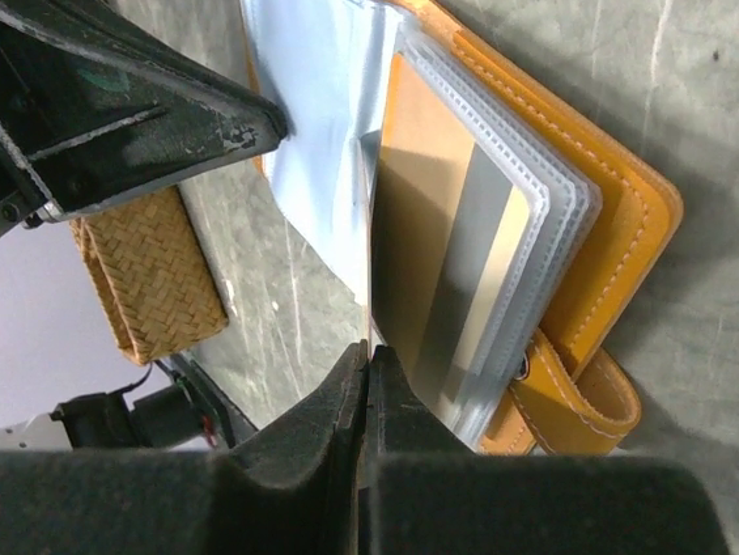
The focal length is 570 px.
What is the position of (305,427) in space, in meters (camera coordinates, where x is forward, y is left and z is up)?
(0.089, 0.010, -0.023)

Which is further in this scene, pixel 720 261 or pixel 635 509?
pixel 720 261

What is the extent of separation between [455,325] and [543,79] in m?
0.05

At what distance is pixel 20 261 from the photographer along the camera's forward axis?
759mm

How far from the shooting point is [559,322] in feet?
0.36

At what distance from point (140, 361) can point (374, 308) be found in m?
0.26

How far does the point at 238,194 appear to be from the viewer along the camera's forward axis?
0.29 metres

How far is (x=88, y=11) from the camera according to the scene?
0.613ft

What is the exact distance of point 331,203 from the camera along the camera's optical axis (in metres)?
0.18

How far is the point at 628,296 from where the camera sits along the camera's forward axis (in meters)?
0.10

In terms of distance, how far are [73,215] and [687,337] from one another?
193 mm

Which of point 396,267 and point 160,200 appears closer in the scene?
point 396,267

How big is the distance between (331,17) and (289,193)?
0.07m

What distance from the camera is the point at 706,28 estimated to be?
0.08 meters

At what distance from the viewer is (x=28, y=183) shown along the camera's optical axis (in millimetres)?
194

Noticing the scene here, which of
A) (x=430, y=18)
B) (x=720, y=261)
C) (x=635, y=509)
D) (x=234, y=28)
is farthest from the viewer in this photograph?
(x=234, y=28)

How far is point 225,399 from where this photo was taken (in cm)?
52.3

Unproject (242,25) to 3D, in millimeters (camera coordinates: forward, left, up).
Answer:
(212, 47, 93)

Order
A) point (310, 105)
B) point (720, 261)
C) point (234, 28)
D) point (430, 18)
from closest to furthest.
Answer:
point (720, 261)
point (430, 18)
point (310, 105)
point (234, 28)

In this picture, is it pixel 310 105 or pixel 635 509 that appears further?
pixel 310 105

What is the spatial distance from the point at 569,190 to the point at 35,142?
17.7 cm

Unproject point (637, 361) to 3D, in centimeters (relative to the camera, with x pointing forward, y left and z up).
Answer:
(10.9, -5.3, -1.7)

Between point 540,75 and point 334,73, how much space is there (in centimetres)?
6.5
